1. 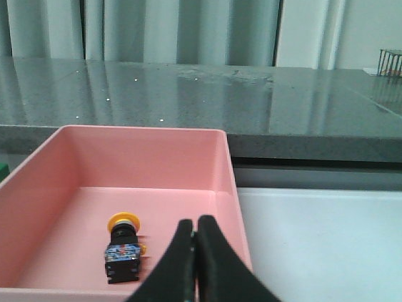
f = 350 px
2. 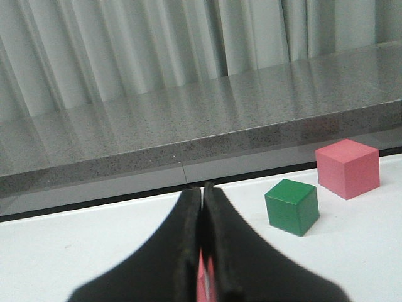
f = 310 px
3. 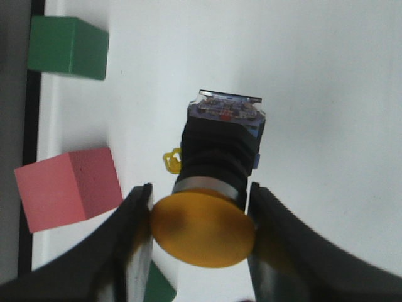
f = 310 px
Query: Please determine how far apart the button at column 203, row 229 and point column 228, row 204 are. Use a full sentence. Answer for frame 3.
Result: Measured point to point, the button at column 203, row 229 and point column 228, row 204 are 1.2cm apart.
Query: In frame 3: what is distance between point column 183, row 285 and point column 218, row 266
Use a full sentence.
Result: The segment joining point column 183, row 285 and point column 218, row 266 has a length of 21.4cm.
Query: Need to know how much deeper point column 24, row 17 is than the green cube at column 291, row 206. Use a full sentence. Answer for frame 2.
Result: Taking the green cube at column 291, row 206 as the reference, point column 24, row 17 is farther away by 76.1cm.
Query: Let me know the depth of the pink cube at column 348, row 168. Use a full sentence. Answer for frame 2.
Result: The estimated depth of the pink cube at column 348, row 168 from the camera is 43.2cm.
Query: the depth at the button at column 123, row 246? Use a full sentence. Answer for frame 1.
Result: The scene depth at the button at column 123, row 246 is 38.0cm.
